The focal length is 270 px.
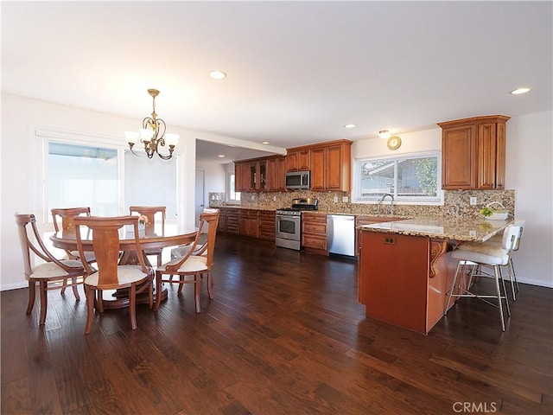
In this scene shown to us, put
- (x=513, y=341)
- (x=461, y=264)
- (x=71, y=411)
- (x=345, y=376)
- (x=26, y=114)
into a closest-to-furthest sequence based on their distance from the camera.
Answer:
(x=71, y=411) → (x=345, y=376) → (x=513, y=341) → (x=461, y=264) → (x=26, y=114)

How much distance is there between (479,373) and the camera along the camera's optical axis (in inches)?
71.0

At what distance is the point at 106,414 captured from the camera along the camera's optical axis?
1.43 m

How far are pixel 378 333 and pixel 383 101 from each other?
255 centimetres

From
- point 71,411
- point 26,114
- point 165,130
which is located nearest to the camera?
point 71,411

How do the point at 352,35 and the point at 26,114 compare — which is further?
the point at 26,114

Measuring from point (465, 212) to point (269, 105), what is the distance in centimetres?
338

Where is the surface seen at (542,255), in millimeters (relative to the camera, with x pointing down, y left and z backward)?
(647, -3585, -3689)

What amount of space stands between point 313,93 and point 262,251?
3584 millimetres

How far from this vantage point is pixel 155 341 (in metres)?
2.15

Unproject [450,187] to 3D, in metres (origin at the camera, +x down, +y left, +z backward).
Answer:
(-0.30, -2.58, -4.05)

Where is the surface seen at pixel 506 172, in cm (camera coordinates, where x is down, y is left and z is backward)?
(-50, -327, -389)

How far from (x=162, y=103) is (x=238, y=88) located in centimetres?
111

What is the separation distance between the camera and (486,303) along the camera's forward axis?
2.98m

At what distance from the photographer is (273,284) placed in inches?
140

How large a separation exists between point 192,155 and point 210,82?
2168 mm

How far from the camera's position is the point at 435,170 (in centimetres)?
465

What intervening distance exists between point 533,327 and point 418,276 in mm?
1197

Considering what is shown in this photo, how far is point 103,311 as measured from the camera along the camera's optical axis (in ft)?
8.78

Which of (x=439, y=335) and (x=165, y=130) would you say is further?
(x=165, y=130)

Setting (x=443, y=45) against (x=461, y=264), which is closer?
(x=443, y=45)

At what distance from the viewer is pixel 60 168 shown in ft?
11.9

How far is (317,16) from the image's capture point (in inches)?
68.0
